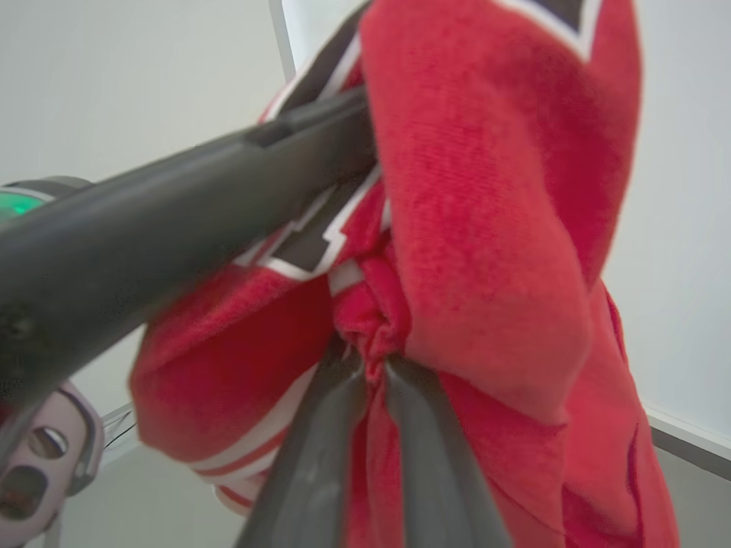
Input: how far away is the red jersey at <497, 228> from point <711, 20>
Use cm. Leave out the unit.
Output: 48.1
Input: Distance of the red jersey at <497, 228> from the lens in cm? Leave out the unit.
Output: 7.0
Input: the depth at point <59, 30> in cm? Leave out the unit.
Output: 55.1
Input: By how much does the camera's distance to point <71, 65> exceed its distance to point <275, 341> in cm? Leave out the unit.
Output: 49.3
